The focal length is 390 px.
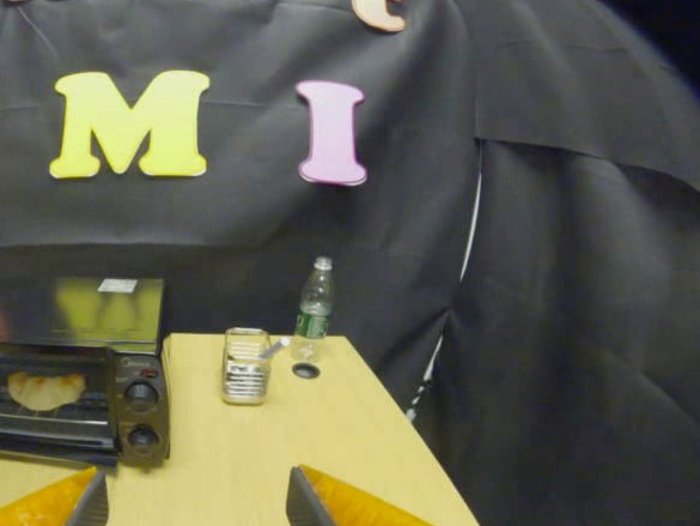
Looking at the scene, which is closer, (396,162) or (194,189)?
(194,189)

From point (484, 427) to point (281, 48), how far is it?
1213 mm

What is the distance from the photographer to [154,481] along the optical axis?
0.325 m

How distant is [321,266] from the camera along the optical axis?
0.741 meters

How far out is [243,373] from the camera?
54.9 centimetres

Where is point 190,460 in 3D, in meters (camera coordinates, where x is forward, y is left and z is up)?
(0.379, 0.178, -0.273)

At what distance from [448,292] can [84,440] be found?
1.059 metres

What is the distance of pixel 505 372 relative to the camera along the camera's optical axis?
0.944m

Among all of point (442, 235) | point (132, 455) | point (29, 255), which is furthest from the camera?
point (442, 235)

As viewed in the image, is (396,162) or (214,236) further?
(396,162)

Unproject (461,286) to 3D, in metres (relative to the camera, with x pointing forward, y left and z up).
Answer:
(1.156, -0.351, -0.067)

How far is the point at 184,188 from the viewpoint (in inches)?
30.94

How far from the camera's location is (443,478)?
1.479ft

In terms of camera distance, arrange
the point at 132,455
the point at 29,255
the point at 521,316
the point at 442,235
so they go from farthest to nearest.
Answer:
1. the point at 442,235
2. the point at 521,316
3. the point at 29,255
4. the point at 132,455

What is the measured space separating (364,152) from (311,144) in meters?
0.141

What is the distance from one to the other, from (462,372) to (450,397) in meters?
0.102

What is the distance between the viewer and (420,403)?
123.3 cm

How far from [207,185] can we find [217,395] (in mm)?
528

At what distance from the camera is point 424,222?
42.14 inches

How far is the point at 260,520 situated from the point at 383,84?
107.8 centimetres

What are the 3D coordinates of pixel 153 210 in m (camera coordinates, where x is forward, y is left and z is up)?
(0.763, 0.419, 0.145)

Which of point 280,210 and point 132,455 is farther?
point 280,210

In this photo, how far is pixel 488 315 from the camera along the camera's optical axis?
1.038 meters
